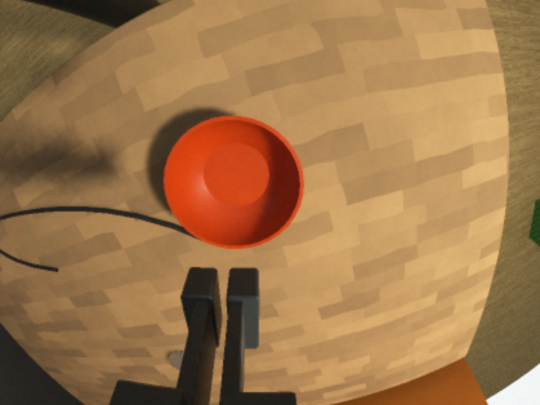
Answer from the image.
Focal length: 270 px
What is the distance between the camera and the bowl @ 233,182? In inches, please. A rough figure will do.
Answer: 9
Find the depth of the point at 129,356. In inches, please. A rough figure will do.
Answer: 13
Checking: how far is the point at 458,299 from my camera right now? In inches, please. A rough figure will do.
Answer: 12
